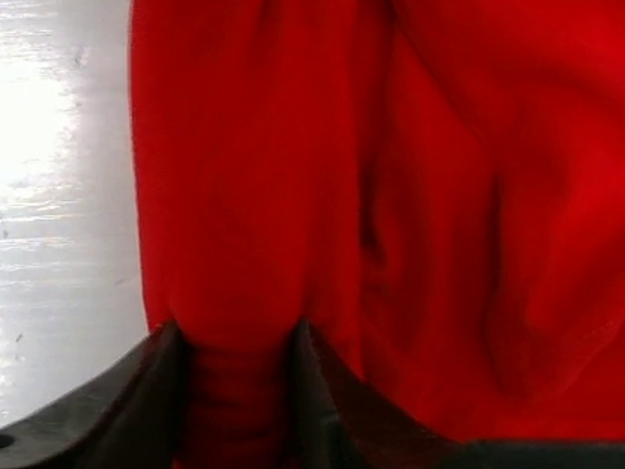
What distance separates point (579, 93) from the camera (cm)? 15.0cm
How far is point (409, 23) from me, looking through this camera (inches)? 5.9in
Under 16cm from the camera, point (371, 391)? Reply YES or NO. YES
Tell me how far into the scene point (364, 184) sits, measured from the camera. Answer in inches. 6.0in
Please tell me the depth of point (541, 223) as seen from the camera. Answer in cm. 14.7cm
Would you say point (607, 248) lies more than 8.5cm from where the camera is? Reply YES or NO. YES
